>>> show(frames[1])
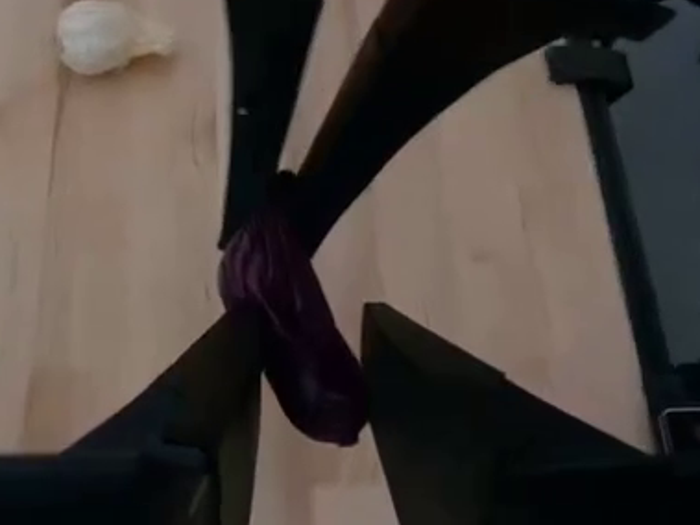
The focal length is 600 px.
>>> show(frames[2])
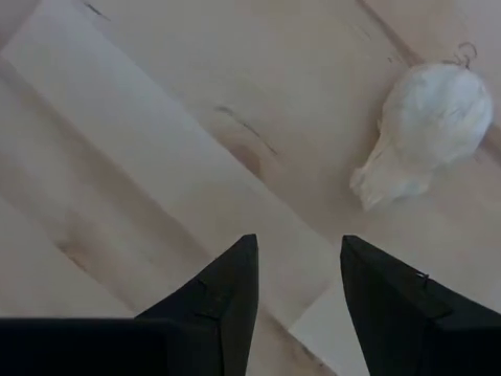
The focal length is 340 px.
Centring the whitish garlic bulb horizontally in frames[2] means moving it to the left.
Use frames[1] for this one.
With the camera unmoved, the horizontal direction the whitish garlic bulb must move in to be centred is right.
